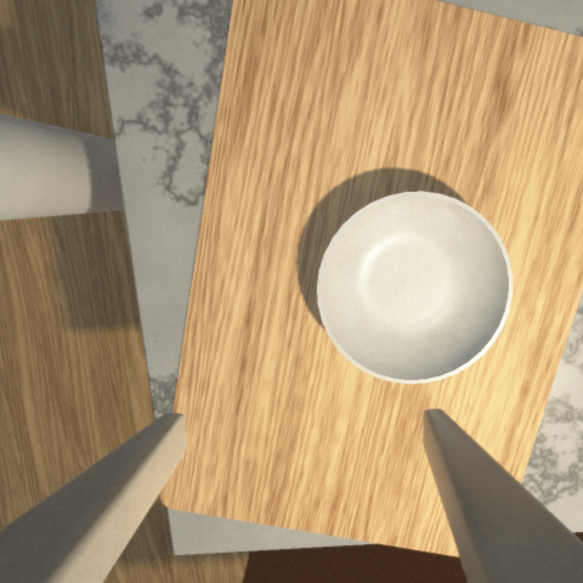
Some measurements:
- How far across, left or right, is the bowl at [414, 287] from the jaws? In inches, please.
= 2.7 right
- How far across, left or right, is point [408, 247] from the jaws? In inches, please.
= 2.5 right
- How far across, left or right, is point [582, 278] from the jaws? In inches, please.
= 8.2 right
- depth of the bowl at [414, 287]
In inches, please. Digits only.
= 15.1
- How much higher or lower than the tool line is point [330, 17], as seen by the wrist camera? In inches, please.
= 7.5 up
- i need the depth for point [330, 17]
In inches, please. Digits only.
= 13.6
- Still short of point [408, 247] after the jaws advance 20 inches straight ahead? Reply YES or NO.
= NO.
